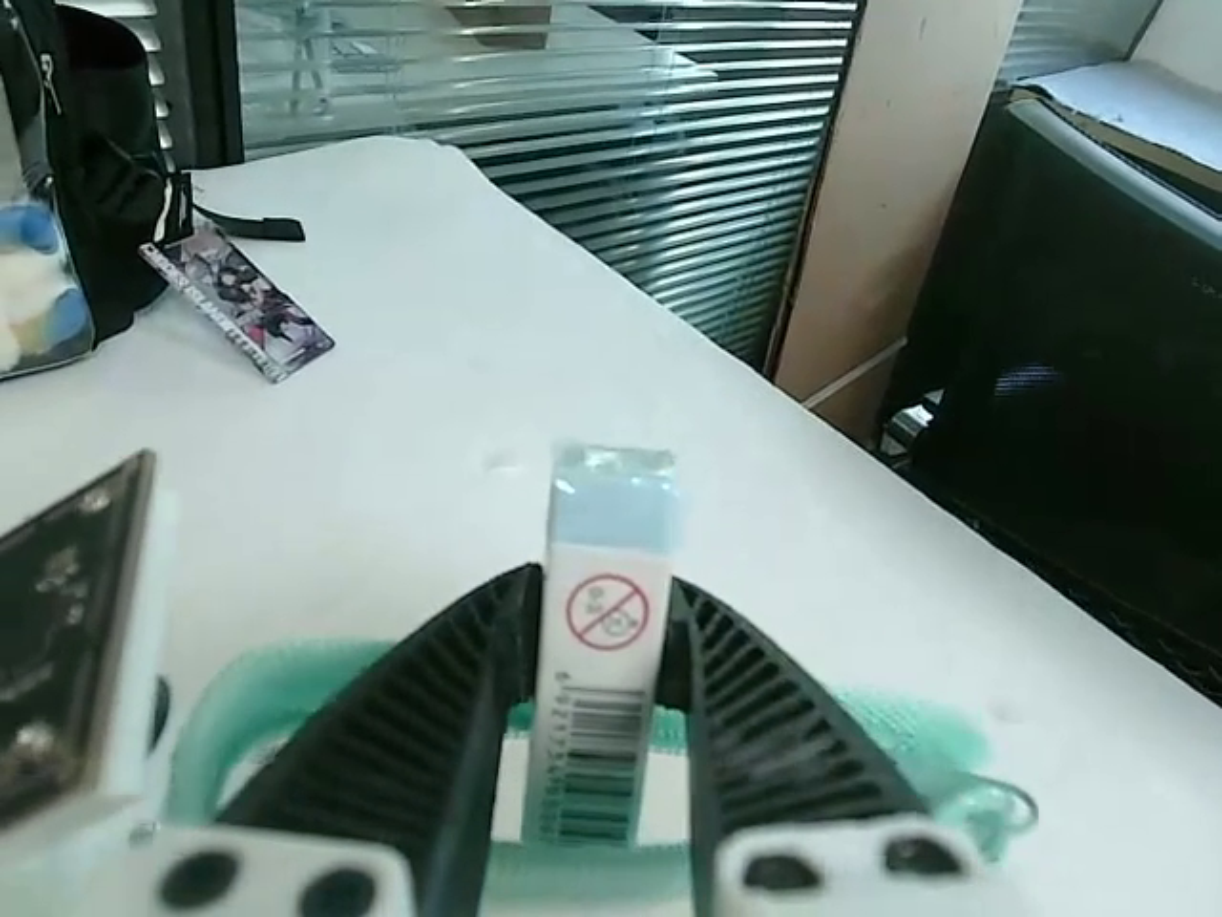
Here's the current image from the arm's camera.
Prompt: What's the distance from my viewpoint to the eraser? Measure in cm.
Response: 11.9 cm.

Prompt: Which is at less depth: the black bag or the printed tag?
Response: The black bag.

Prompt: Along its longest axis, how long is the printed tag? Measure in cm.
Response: 8.9 cm.

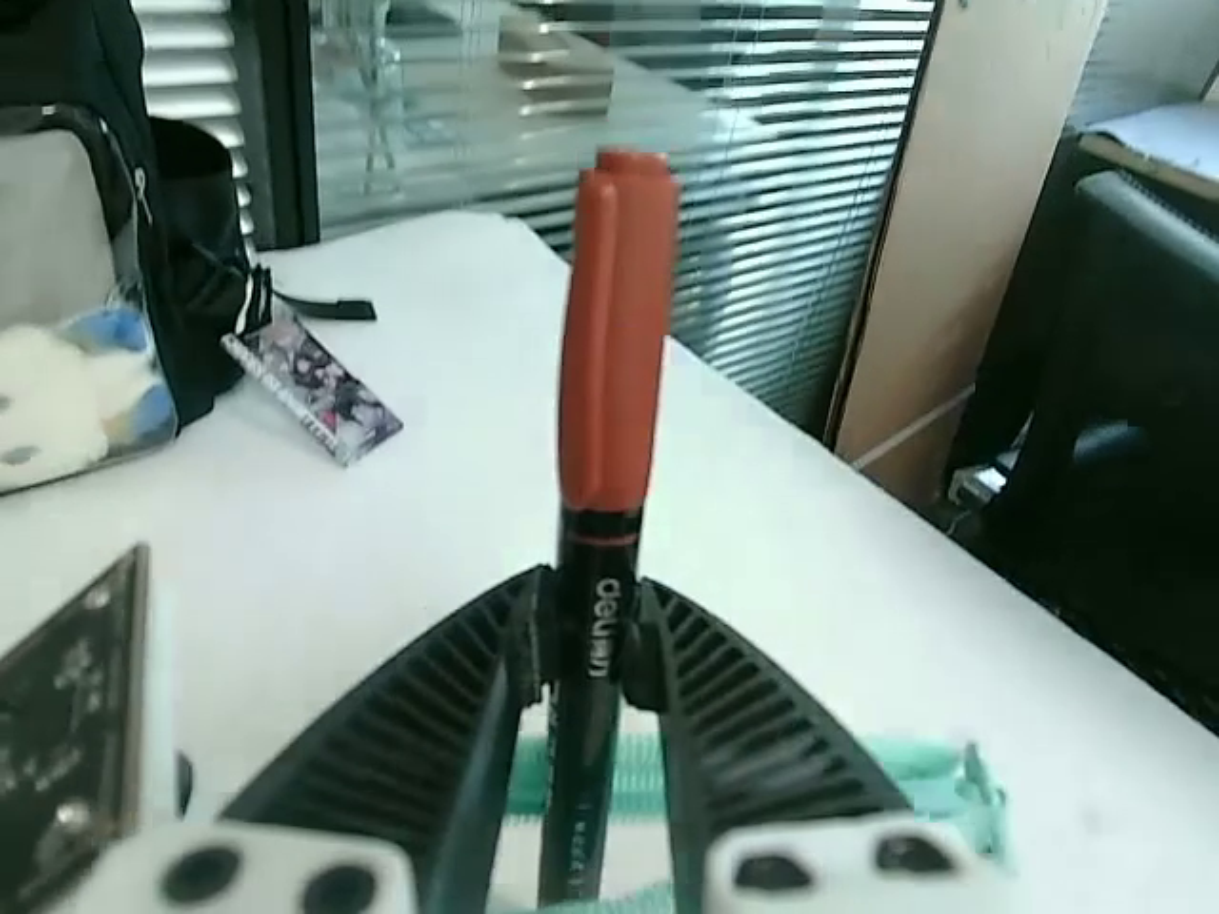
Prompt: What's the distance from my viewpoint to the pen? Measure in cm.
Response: 12.1 cm.

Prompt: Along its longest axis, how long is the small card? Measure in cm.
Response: 9.0 cm.

